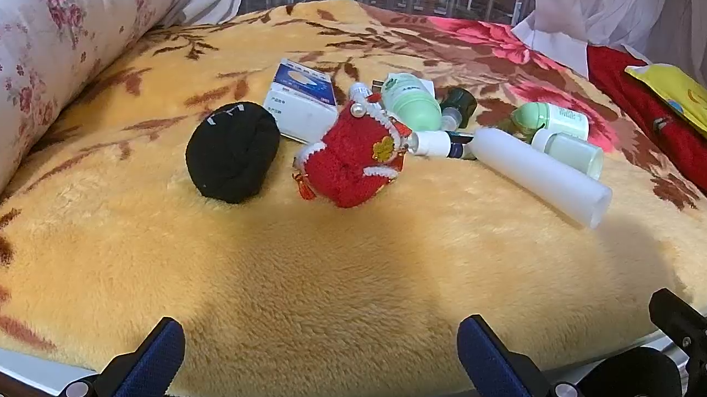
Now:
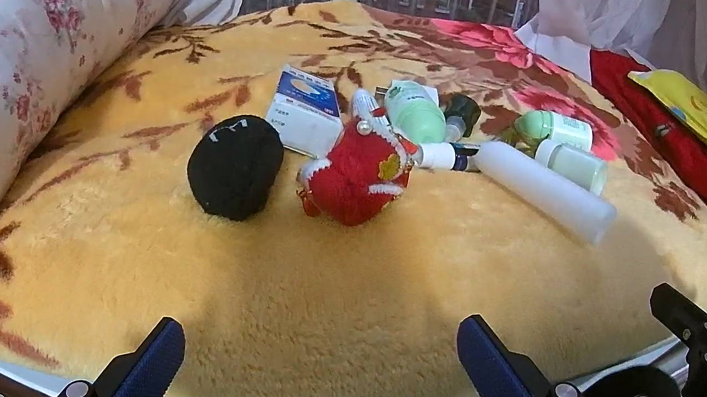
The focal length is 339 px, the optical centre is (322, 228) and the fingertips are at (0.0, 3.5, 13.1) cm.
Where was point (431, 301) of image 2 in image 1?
[427, 281]
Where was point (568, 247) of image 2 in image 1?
[564, 229]
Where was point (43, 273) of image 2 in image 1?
[41, 258]
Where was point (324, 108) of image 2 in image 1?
[320, 97]
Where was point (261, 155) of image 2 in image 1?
[258, 141]
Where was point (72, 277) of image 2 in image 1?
[70, 260]
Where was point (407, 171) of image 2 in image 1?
[401, 154]
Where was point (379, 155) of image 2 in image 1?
[372, 137]
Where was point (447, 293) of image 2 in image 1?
[443, 273]
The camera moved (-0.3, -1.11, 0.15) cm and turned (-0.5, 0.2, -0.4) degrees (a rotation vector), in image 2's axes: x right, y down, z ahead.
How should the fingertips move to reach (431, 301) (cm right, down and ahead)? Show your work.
In image 1: (427, 281)
Lens distortion: too large to triangulate
Depth by eye ≈ 15.4 cm
Right of the camera ≈ 5.2 cm
Down from the camera ≈ 3.5 cm
From the fingertips = (right, down, depth) - fingertips = (5.2, 3.5, 15.4) - (0.0, 3.5, 13.1) = (5.2, 0.0, 2.3) cm
If I closed now, would that point be between the fingertips? no
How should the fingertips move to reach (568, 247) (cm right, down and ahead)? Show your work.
In image 1: (564, 229)
Lens distortion: too large to triangulate
Depth by eye ≈ 17.2 cm
Right of the camera ≈ 15.5 cm
Down from the camera ≈ 1.2 cm
From the fingertips = (right, down, depth) - fingertips = (15.5, 1.2, 17.2) - (0.0, 3.5, 13.1) = (15.5, -2.3, 4.1) cm
If I closed now, would that point be between the fingertips? no
